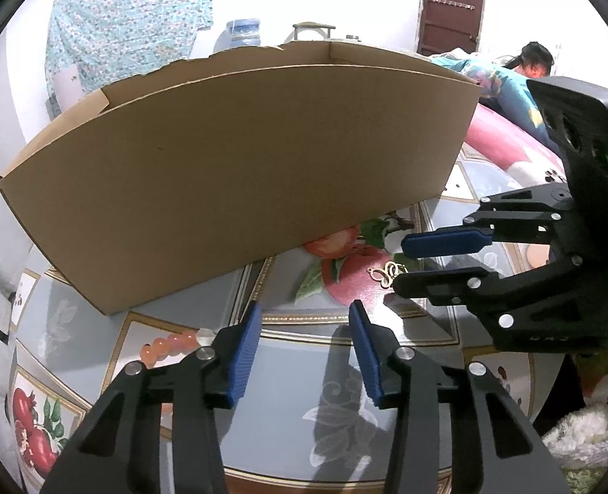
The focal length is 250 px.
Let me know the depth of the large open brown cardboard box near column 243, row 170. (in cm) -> Close to 10.3 cm.
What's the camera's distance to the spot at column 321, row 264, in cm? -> Its depth is about 15.8 cm.
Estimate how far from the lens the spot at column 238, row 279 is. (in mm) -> It's roughly 150 mm from the lens.
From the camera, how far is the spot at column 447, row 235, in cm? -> It's 13.4 cm away.
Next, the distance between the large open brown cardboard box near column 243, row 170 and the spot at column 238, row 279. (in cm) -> Looks like 7.2 cm.
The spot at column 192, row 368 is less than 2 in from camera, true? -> No
